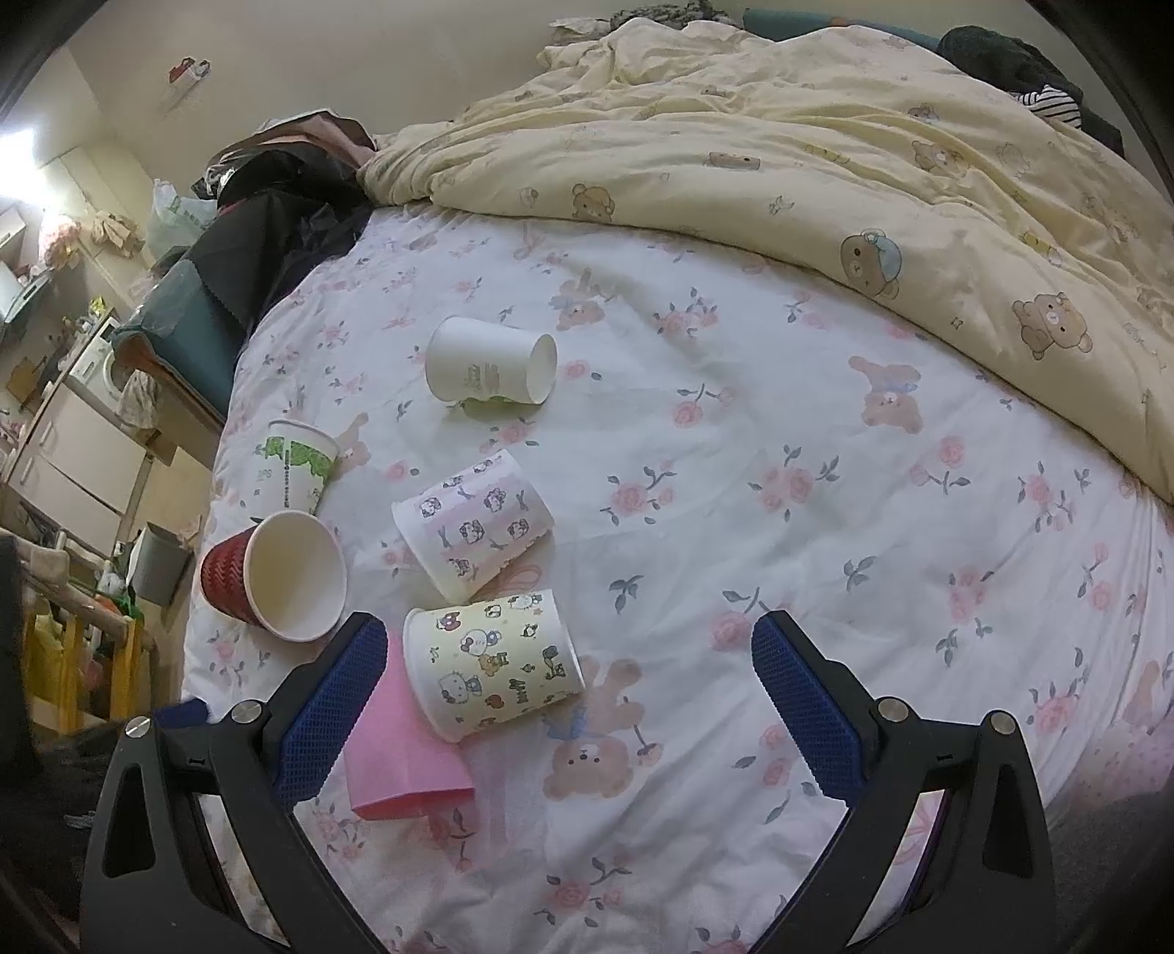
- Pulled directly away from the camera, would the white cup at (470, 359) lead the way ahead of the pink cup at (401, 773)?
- Yes
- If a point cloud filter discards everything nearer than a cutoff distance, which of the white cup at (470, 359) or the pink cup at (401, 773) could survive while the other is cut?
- The white cup
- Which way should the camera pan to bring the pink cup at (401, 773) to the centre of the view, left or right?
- Left
